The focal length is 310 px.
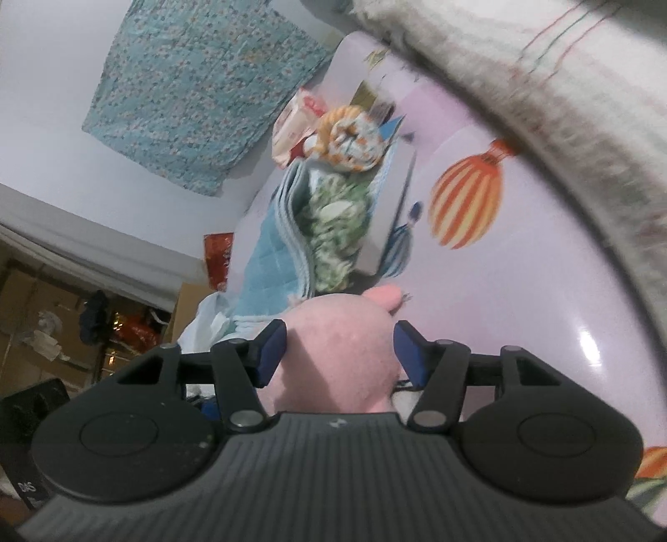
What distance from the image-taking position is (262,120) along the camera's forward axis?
59.61 inches

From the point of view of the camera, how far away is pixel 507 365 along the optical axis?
0.077m

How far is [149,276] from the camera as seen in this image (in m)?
1.745

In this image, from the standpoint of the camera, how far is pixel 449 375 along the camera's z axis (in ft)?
0.247

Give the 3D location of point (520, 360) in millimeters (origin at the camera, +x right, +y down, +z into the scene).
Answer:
(53, 28, 79)

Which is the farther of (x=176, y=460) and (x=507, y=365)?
(x=507, y=365)

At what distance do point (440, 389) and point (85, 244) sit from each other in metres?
2.154

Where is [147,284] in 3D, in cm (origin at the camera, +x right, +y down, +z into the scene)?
(-128.5, 11.9, 177.3)

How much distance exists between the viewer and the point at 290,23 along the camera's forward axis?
114.3 cm

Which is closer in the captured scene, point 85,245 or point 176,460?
point 176,460

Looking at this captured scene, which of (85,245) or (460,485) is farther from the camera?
(85,245)

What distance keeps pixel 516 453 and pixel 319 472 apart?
0.036 meters

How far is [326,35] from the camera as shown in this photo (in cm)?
122.5

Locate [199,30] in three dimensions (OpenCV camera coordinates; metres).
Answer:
(-0.700, -1.157, 1.079)

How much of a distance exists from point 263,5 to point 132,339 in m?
2.759

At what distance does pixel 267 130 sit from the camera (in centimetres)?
156.7

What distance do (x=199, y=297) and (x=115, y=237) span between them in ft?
5.174

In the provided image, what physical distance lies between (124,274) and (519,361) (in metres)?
2.163

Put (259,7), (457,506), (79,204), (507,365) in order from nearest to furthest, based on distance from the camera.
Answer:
(457,506) < (507,365) < (259,7) < (79,204)

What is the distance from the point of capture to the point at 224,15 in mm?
1049

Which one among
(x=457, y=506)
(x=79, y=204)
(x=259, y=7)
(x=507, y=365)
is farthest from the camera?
(x=79, y=204)

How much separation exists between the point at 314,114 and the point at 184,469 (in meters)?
0.515

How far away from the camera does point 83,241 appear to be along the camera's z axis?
1.449m
